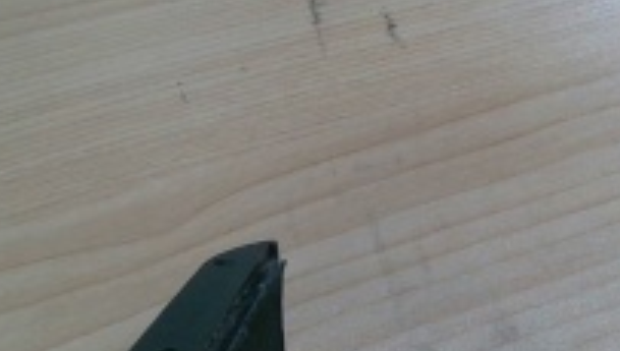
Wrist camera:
Out of the point at (138,233) and the point at (364,300), closest to the camera is the point at (364,300).
Seen from the camera, the point at (62,282) lies at a depth of 0.170m.
The estimated depth of the point at (364,68) from the camera is 0.193m.
The distance between the lens and the point at (215,96) is 0.198m.
